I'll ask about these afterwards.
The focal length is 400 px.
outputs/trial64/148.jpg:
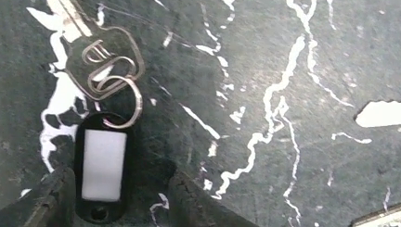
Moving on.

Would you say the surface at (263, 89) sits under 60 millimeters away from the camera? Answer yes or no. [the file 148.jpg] No
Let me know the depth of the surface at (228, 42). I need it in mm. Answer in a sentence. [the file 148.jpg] The surface at (228, 42) is at a depth of 135 millimeters.
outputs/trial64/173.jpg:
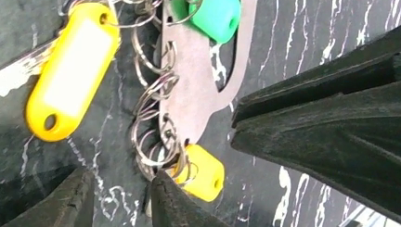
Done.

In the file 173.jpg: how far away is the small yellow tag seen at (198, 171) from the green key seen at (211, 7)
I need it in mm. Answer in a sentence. The estimated distance from the small yellow tag seen at (198, 171) to the green key seen at (211, 7) is 78 millimeters.
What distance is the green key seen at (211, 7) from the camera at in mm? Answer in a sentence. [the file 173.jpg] The green key seen at (211, 7) is at a depth of 177 millimeters.
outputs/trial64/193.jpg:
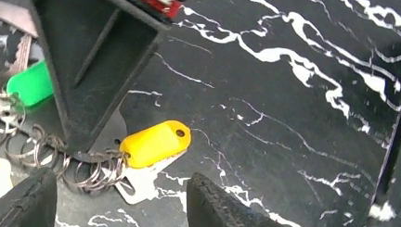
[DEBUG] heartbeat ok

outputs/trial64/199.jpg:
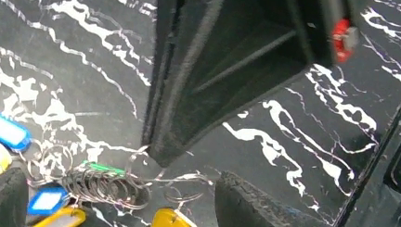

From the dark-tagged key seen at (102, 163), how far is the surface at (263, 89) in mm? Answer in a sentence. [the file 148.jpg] As the crow flies, the dark-tagged key seen at (102, 163) to the surface at (263, 89) is 63 millimeters.
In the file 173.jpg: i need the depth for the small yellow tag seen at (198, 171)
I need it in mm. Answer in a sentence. Seen from the camera, the small yellow tag seen at (198, 171) lies at a depth of 200 millimeters.
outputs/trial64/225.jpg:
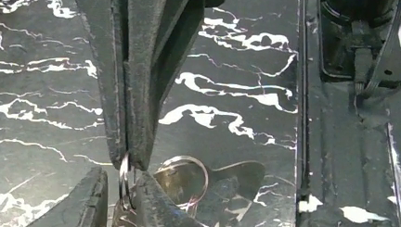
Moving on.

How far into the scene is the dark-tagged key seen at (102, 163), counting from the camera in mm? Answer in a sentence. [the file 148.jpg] Relative to the camera, the dark-tagged key seen at (102, 163) sits at a depth of 144 millimeters.
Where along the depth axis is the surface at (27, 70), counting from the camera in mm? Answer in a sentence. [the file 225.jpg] The image puts the surface at (27, 70) at a depth of 400 millimeters.
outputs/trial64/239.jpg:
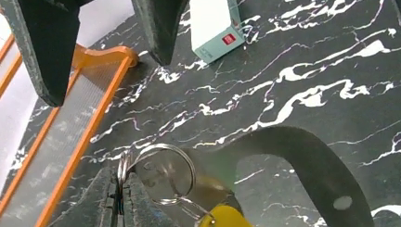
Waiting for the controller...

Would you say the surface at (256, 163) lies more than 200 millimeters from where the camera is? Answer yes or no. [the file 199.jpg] Yes
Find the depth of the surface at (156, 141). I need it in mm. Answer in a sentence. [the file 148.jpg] The camera depth at the surface at (156, 141) is 145 millimeters.
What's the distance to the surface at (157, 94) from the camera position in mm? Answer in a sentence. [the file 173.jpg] In camera coordinates, the surface at (157, 94) has a depth of 164 millimeters.
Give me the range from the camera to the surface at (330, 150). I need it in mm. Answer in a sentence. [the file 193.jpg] Judging by eye, the surface at (330, 150) is 296 millimeters from the camera.
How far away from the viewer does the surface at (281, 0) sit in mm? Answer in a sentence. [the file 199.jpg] The surface at (281, 0) appears at a camera distance of 159 millimeters.
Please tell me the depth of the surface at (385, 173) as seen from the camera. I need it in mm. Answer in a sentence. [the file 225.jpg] The z-distance from the camera to the surface at (385, 173) is 338 millimeters.
